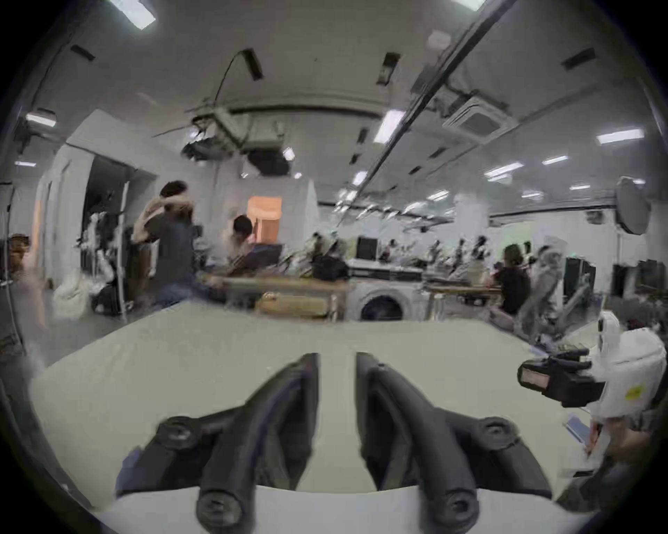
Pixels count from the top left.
* **the surface at x=305, y=277 z-depth (feet):** 4.4
* **the surface at x=351, y=145 vs the surface at x=190, y=186 farther:** surface at x=351, y=145
* **viewer distance to the surface at x=461, y=380 (feet):** 1.7
* **d(the surface at x=273, y=154, the surface at x=305, y=277) (feet):** 15.2
* **Euclidean distance the surface at x=326, y=332 to the surface at x=461, y=380 (feet):** 2.1
* **measured distance the surface at x=351, y=145 to the surface at x=190, y=186 (feet):** 19.6
* **the surface at x=240, y=377 depth estimate (feet):** 1.6
* **farther of the surface at x=273, y=154 and the surface at x=326, y=332:** surface at x=273, y=154
